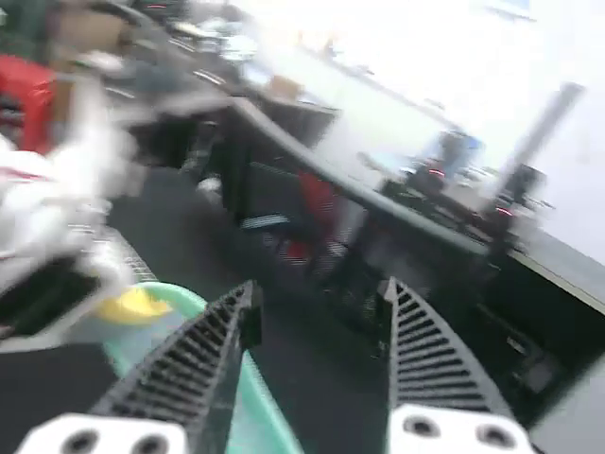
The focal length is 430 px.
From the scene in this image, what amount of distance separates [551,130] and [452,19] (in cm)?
60.6

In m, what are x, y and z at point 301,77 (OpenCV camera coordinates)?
(0.022, -0.740, 2.204)

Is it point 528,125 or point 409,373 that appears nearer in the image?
point 409,373

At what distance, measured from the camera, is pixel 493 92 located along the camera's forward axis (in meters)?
1.665

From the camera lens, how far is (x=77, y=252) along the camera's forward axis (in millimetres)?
208

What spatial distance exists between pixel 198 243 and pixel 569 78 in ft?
4.916

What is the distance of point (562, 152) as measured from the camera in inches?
59.72

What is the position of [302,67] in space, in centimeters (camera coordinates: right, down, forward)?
(2.6, -78.5, 219.4)

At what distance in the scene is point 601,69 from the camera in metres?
1.432

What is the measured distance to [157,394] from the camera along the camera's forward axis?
0.084m

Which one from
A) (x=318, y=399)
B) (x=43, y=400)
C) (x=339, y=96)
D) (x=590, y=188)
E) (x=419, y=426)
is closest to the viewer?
(x=419, y=426)

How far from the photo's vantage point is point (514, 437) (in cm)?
7.3

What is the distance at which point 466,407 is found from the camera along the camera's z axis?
0.080 meters

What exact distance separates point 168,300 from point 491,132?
170.3 cm

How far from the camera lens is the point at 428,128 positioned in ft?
6.015

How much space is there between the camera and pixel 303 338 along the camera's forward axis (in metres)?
0.526

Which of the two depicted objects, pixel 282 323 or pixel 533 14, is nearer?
pixel 282 323

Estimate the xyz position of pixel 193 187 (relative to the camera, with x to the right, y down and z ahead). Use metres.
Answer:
(-0.181, -0.059, 0.749)

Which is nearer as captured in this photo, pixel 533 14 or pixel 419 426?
pixel 419 426

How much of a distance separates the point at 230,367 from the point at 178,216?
1.888 feet

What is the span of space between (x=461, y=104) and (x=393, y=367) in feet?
6.057

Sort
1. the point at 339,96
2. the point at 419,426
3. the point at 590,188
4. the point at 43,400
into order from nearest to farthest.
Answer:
1. the point at 419,426
2. the point at 43,400
3. the point at 590,188
4. the point at 339,96

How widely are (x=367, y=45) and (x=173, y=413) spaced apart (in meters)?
2.112
